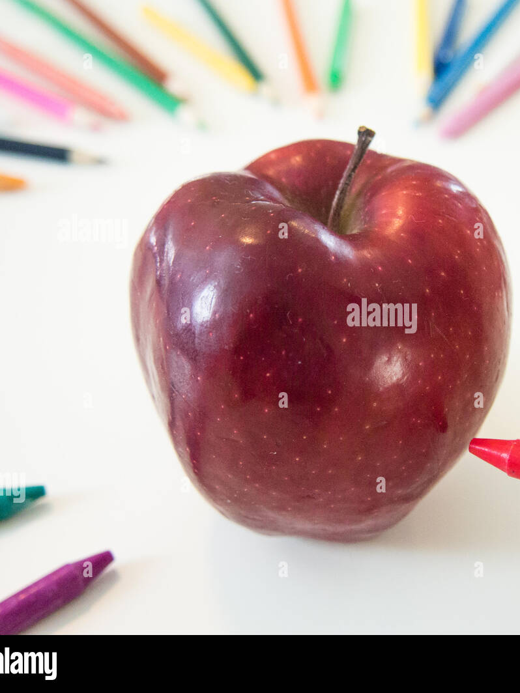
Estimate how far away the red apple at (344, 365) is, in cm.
19.1
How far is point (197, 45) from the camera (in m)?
0.392
